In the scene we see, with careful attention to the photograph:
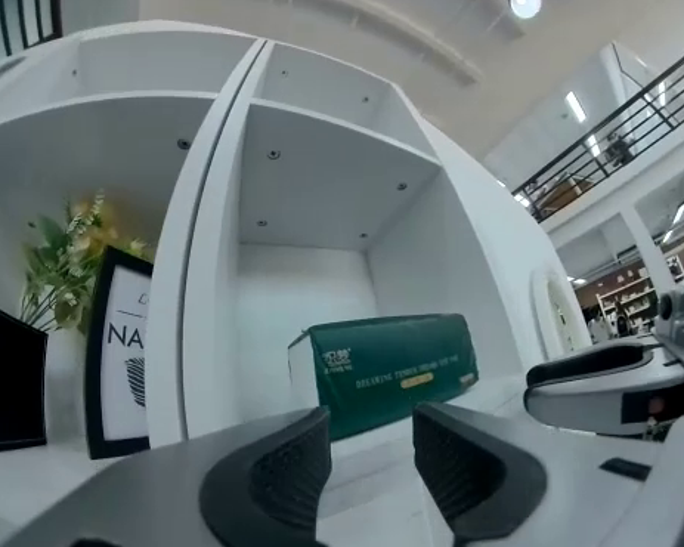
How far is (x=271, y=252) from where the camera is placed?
0.402 meters

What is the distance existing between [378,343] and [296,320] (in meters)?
0.240

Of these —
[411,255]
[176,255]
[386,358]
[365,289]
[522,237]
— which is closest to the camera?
[176,255]

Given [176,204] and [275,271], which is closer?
[176,204]

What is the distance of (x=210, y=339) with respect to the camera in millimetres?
98

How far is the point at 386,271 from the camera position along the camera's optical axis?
1.362ft

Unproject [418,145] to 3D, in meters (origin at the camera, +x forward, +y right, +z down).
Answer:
(0.343, 0.125, -0.220)

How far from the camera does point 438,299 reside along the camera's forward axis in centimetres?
29.3

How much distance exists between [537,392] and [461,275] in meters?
0.179

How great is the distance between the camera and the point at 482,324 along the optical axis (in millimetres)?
225

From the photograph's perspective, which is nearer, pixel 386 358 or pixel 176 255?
pixel 176 255

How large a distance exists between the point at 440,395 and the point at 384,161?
282 mm

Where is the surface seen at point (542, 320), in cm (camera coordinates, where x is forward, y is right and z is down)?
(67.6, 80.1, 16.8)

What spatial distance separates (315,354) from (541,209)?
467.8 centimetres

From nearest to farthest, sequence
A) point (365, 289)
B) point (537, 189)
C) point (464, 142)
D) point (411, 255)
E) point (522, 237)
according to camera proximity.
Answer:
1. point (411, 255)
2. point (365, 289)
3. point (522, 237)
4. point (537, 189)
5. point (464, 142)

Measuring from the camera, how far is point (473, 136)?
4.140 meters

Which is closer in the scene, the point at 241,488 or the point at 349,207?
the point at 241,488

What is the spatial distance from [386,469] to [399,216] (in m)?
0.364

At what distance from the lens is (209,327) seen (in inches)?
3.95

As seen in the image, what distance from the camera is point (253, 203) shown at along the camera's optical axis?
1.030 feet

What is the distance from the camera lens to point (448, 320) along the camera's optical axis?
0.182 m

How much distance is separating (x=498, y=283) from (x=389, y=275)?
8.23 inches

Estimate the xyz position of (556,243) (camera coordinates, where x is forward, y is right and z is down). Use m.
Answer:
(2.636, 3.344, -0.585)
